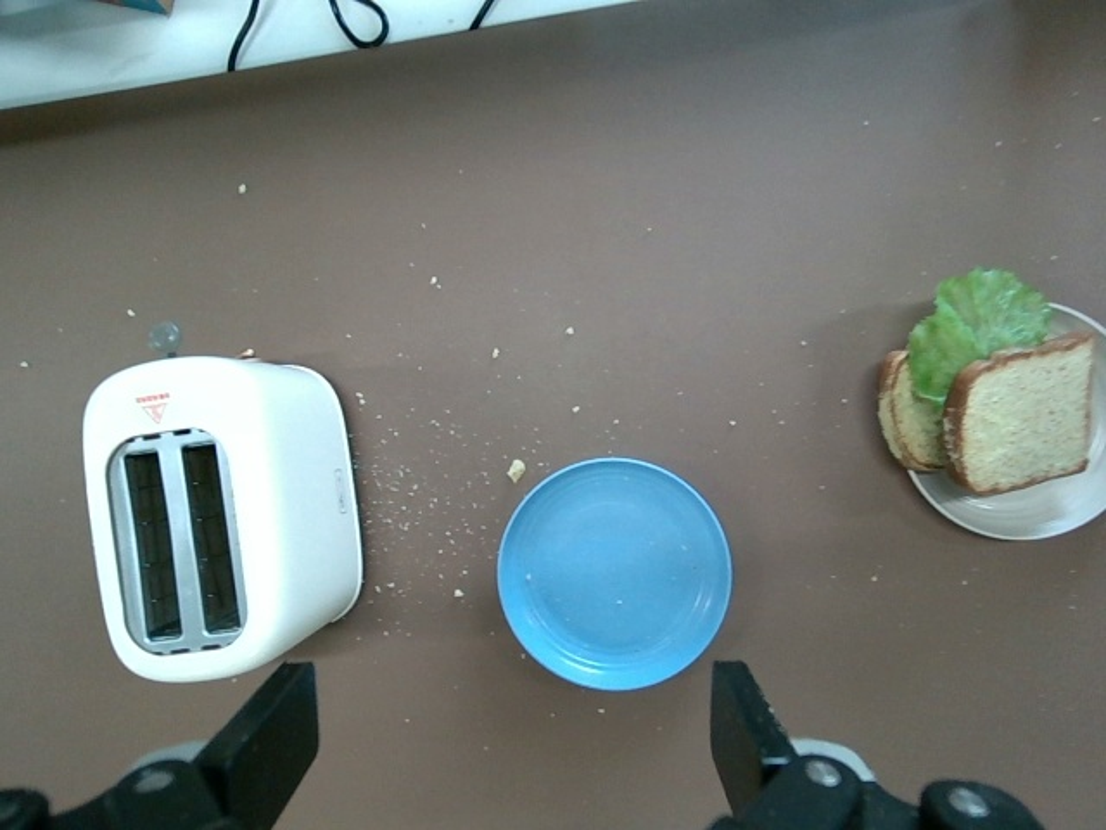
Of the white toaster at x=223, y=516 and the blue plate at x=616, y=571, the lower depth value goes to the white toaster.
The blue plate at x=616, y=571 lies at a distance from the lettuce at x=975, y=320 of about 35 centimetres.
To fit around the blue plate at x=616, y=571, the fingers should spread 20 centimetres.
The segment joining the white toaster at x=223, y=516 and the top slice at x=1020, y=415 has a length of 59 centimetres.
